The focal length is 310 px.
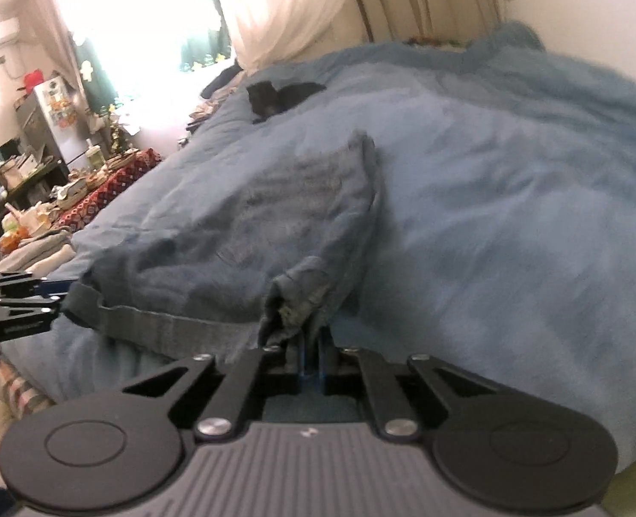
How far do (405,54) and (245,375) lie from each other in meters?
1.657

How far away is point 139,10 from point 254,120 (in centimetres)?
208.3

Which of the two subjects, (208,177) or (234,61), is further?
(234,61)

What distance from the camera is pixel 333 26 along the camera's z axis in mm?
1563

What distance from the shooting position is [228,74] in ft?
6.501

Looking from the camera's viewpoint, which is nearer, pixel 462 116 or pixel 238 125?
pixel 462 116

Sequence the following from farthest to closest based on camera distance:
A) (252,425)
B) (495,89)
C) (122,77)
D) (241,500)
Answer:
1. (122,77)
2. (495,89)
3. (252,425)
4. (241,500)

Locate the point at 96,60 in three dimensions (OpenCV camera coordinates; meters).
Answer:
(-2.157, -1.953, 2.061)

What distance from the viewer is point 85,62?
2.068 m

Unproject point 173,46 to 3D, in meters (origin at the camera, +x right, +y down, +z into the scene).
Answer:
(-1.161, -1.723, 1.949)

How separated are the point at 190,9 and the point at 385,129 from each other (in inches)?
93.77

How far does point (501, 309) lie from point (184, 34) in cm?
271.9

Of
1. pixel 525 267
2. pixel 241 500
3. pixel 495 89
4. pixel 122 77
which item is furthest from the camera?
pixel 122 77

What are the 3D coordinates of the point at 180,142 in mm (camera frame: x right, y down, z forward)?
(-1217, -1034, 2506)

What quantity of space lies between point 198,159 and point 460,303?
2.720 ft

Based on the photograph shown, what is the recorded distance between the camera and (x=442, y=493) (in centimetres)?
4.0

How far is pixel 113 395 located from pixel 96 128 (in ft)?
12.047

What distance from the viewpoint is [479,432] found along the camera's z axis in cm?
5.2

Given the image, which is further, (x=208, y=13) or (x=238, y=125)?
(x=208, y=13)

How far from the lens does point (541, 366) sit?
119 millimetres

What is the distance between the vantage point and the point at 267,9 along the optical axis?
1.570 meters

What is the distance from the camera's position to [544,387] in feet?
0.367

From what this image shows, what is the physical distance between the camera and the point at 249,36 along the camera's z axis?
68.00 inches
